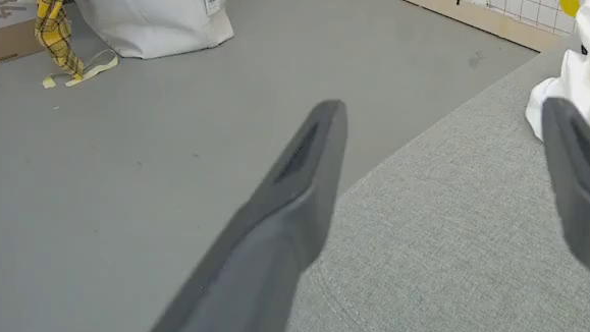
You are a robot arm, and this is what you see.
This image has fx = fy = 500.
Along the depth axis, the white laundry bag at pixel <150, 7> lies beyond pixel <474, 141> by 83.8cm.
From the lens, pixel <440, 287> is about 28.8cm away.
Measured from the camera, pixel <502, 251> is 29.1cm away.
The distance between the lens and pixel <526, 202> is 31.2cm.
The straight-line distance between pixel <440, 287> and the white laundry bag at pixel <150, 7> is 110.3cm.
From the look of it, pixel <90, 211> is 90.9cm from the camera.
